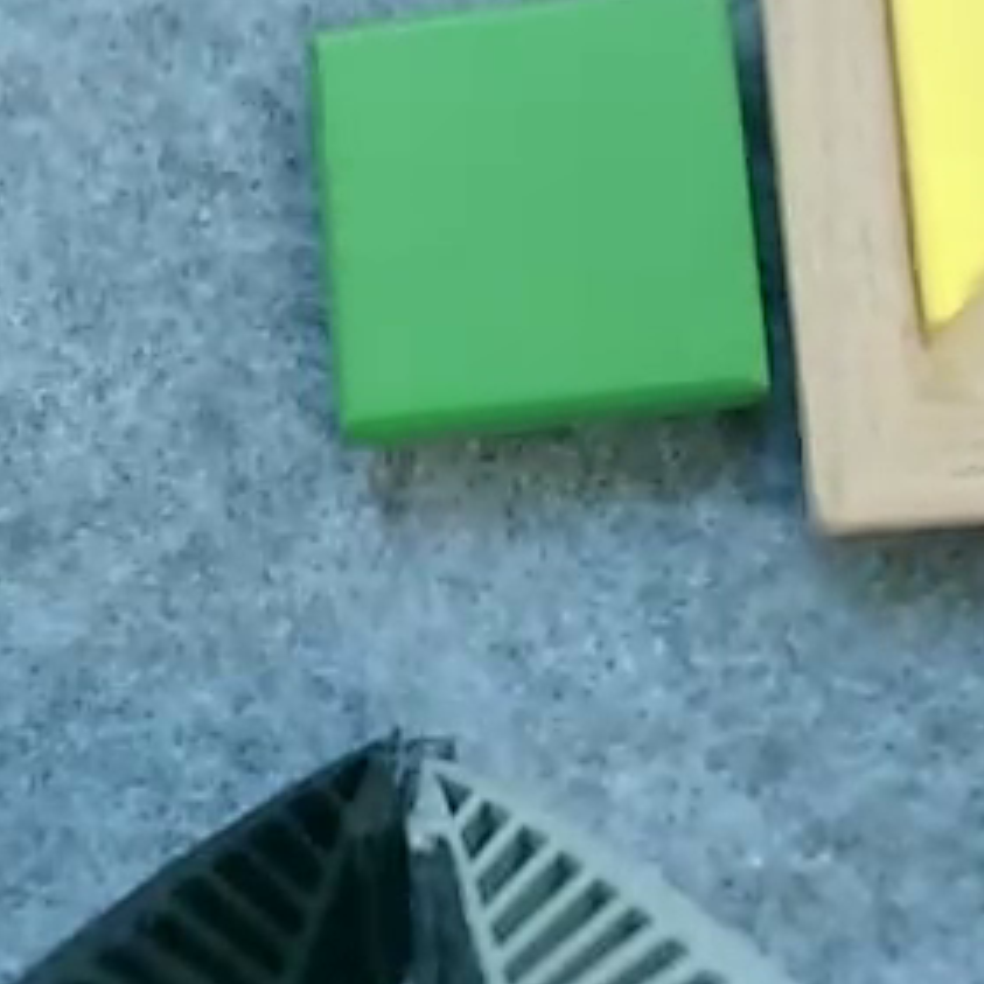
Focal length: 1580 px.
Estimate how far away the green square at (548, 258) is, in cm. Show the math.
Real size ~ 3.4 cm
Edges: (523, 1), (565, 423)
Size in pixels = sqrt((565 - 523)**2 + (423 - 1)**2) = 424 px
Depth = focal length * real size / size in pixels = 1580 * 3.4 / 424 = 12.7 cm
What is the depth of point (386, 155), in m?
0.12
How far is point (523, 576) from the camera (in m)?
0.13
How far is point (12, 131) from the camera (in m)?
0.14
